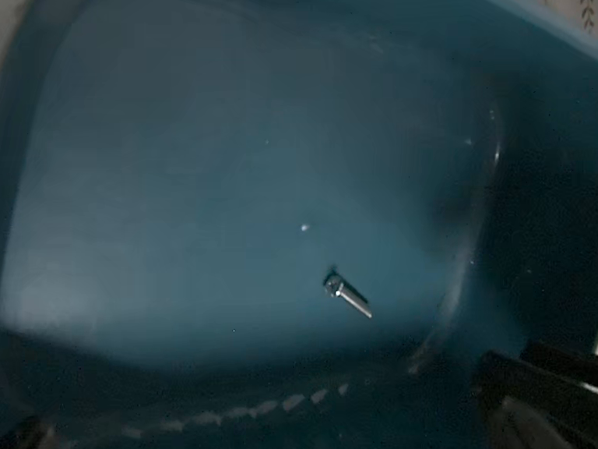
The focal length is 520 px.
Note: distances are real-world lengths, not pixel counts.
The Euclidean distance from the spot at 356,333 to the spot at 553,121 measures 12.4 cm.
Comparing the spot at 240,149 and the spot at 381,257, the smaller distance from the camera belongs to the spot at 240,149.
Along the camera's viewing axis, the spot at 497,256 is 26.7 cm out.
